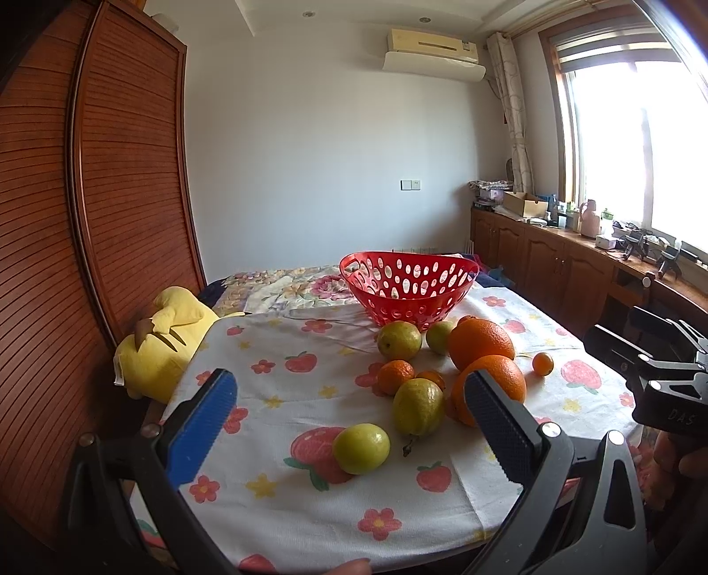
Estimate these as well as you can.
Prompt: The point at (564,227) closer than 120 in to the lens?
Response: yes

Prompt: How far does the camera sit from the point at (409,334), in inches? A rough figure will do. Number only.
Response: 14

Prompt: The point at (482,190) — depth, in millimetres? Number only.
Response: 1977

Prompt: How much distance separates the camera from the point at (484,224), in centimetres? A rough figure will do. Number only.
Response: 205

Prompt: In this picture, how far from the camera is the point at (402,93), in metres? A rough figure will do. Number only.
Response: 1.76

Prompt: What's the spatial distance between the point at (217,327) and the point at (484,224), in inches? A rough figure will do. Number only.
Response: 86

